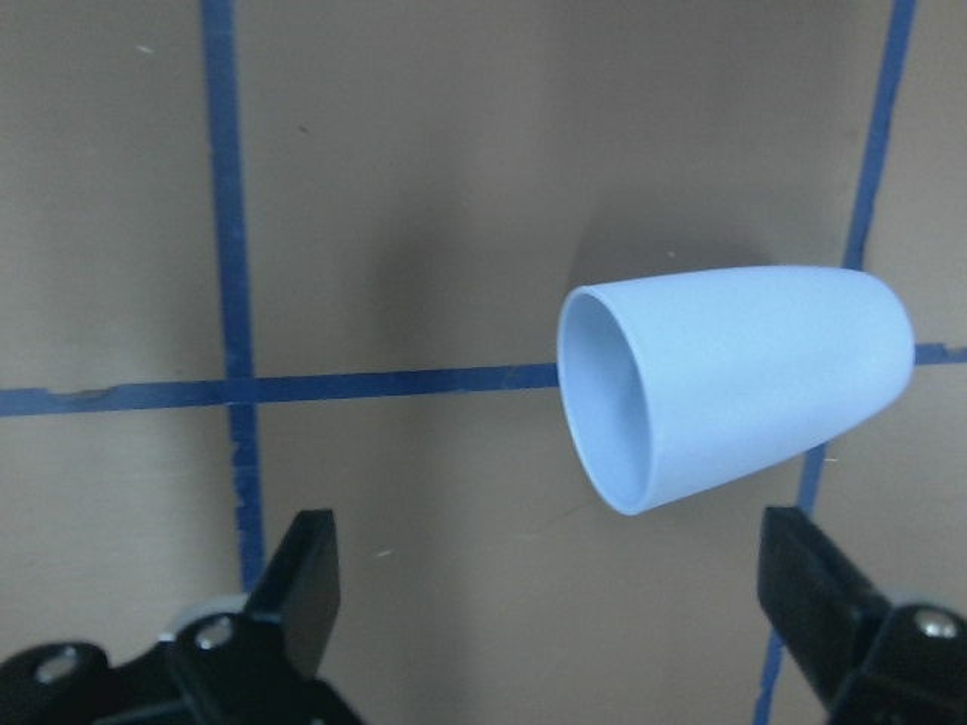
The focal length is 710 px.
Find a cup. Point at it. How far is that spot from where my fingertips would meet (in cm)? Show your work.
Where the fingertips would meet: at (546, 532), depth ≈ 15.9 cm
Cup: at (710, 376), depth ≈ 21.6 cm
Forward = object depth − fingertip depth = 21.6 − 15.9 = 5.7 cm
Right of the fingertips ≈ 5.4 cm
Down from the fingertips ≈ -3.4 cm
Total distance = √(forward² + right² + down²) = √(5.7² + 5.4² + (-3.4)²) = 8.6 cm
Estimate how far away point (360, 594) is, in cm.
28.7
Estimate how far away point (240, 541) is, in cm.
26.6
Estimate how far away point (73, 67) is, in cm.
20.5
